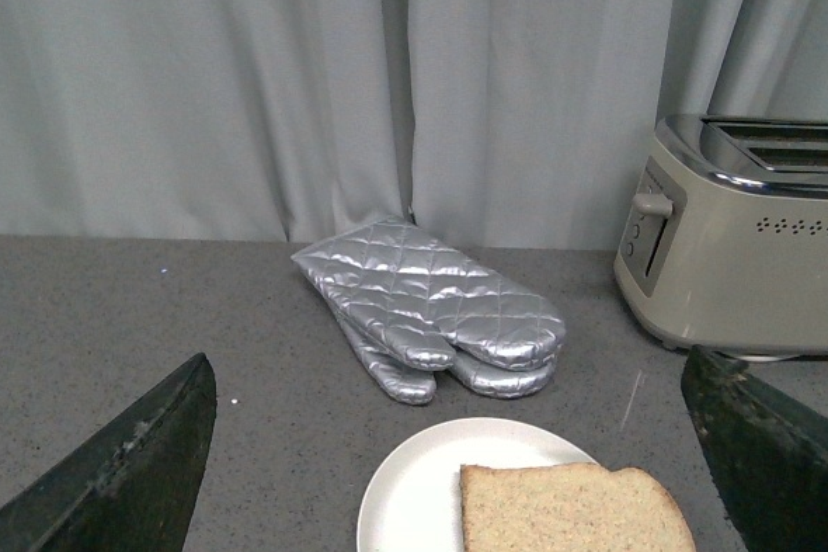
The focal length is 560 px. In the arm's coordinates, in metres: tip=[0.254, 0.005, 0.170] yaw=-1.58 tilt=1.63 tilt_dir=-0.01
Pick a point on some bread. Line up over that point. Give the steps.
Bread: pixel (573, 530)
Where the gripper would land: below the picture
Gap right in the picture ~ 0.114 m
Gap up in the picture ~ 0.158 m
Picture right, in the arm's axes = (cos(yaw), sin(yaw)) = (cos(-1.58), sin(-1.58)) = (-0.009, -1.000)
Picture up, in the arm's axes = (-sin(yaw), cos(yaw)) = (1.000, -0.009)
Move = gap right * picture right + gap up * picture up = 0.114 * (-0.009, -1.000) + 0.158 * (1.000, -0.009) = (0.157, -0.115) m
New position = tip + move = (0.254, 0.005) + (0.157, -0.115) = (0.411, -0.110) m
Distance to move = sqrt(0.157**2 + (-0.115)**2) = 0.195 m
Lined up already (within 0.02 m)? 0.195 >= 0.02, so no
